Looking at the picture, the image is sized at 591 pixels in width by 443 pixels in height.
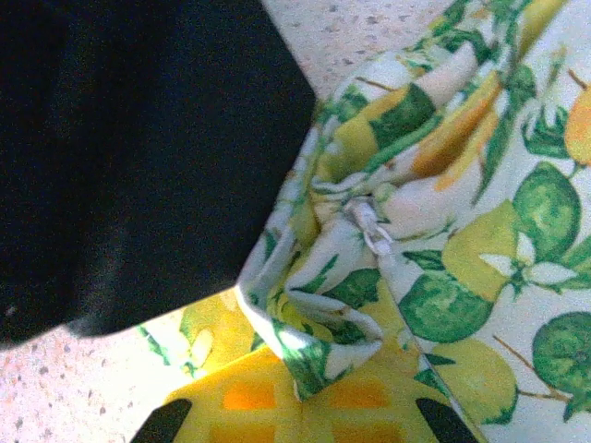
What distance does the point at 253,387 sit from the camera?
71 millimetres

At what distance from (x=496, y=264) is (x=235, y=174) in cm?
7.5

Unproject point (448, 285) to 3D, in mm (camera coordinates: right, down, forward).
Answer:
(40, 16, 96)

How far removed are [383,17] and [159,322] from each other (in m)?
0.12

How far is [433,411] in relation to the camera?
0.06 m

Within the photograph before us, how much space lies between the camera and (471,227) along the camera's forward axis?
0.10m

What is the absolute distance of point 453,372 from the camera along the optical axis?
0.09m

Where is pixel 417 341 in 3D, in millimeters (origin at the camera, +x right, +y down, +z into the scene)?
(32, 31, 96)

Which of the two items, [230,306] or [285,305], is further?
[230,306]

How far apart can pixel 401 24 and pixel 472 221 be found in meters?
0.07

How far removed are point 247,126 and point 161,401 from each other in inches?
3.76

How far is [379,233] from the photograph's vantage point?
94mm

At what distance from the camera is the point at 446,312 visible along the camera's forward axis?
0.314 ft

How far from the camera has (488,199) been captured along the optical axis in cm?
9.8

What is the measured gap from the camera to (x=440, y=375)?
94 millimetres

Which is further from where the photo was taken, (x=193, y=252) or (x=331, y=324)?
(x=331, y=324)

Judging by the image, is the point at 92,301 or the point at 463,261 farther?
the point at 463,261
